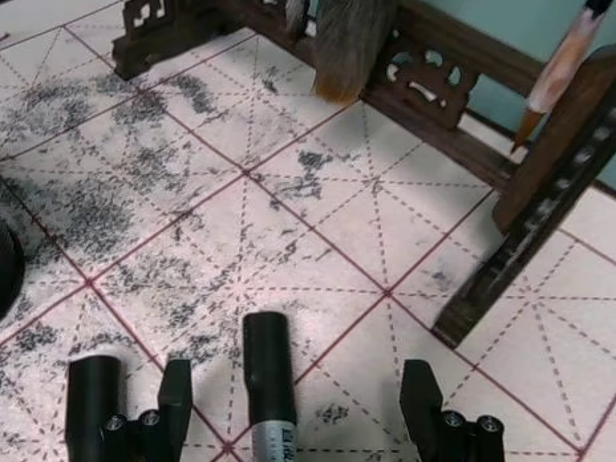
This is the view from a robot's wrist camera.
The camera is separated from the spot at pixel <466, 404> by 22.3 centimeters.
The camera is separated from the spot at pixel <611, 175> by 30.4 centimeters.
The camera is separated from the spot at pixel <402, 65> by 23.1 centimeters.
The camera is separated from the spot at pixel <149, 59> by 32.6 centimeters.
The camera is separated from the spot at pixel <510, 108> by 30.7 centimeters.
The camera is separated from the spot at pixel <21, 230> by 25.2 centimeters.
